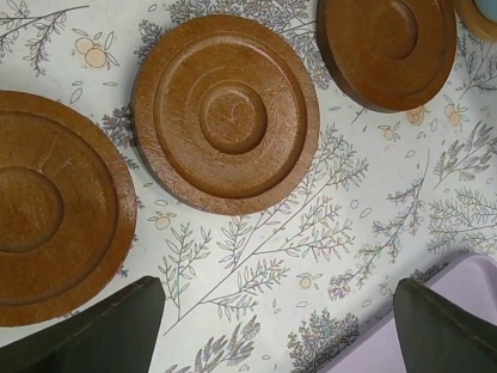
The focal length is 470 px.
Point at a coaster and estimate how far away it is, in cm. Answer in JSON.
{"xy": [20, 202], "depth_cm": 21.9}
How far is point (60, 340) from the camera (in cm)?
9.2
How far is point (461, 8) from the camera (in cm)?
33.4
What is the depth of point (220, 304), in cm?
27.4
